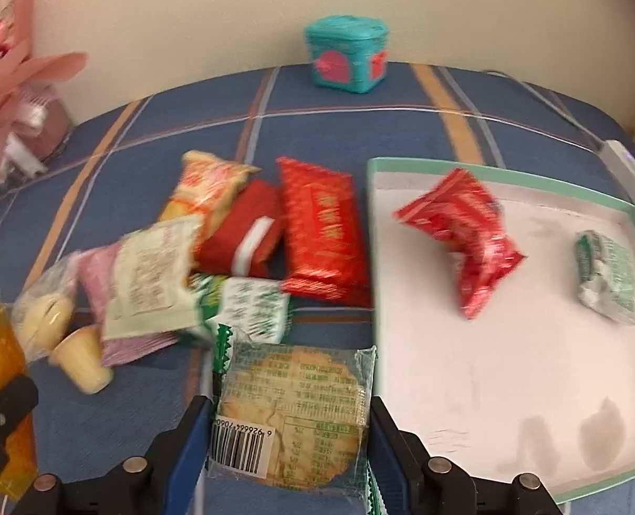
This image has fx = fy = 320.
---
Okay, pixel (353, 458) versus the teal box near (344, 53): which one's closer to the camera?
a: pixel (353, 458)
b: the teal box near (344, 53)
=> a
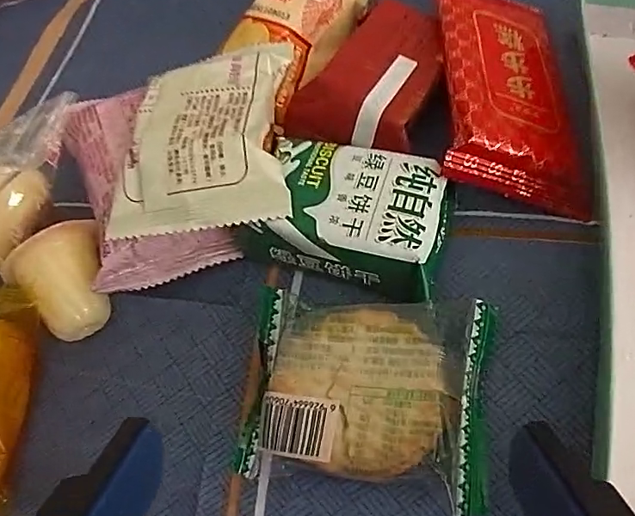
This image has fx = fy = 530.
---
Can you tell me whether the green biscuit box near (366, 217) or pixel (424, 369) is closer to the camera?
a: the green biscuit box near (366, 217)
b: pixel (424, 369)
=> b
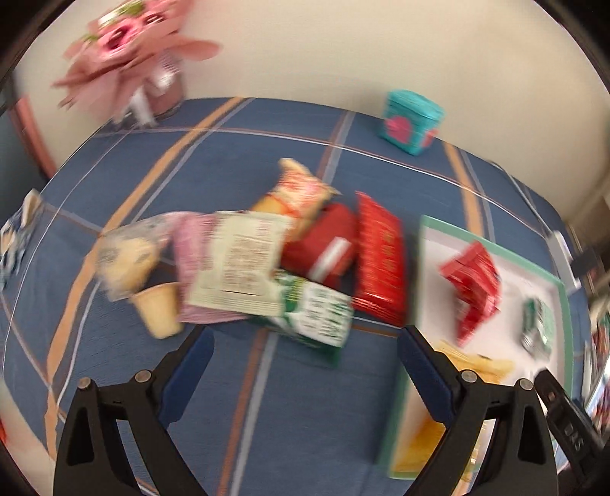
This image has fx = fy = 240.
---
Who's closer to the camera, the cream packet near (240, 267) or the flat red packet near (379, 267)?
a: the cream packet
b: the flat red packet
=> a
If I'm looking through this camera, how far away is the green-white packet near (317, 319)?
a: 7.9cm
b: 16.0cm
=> b
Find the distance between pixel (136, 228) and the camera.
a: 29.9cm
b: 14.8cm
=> b
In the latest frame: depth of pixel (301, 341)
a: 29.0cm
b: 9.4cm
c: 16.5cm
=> c
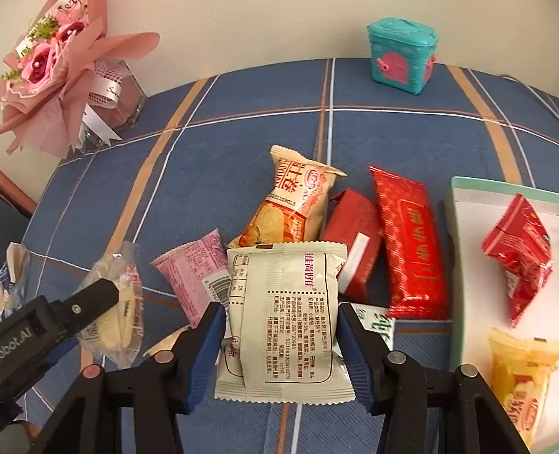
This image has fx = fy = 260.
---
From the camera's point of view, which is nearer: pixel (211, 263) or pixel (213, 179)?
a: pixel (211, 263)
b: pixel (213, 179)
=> a
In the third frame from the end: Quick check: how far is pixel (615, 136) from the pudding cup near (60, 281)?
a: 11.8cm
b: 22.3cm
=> b
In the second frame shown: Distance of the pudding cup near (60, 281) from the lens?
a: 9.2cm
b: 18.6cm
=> b
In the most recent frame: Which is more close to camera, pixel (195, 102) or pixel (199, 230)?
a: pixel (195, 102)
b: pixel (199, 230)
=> b
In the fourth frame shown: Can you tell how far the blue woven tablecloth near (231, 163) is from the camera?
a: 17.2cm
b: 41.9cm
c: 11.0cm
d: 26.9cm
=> d
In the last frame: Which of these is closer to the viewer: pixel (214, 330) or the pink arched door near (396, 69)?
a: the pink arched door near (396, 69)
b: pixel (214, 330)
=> b
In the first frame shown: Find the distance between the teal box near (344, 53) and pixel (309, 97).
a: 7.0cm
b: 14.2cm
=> a
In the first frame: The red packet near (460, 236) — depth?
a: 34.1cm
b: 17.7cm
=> b
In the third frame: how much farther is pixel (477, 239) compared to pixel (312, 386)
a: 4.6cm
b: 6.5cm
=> a
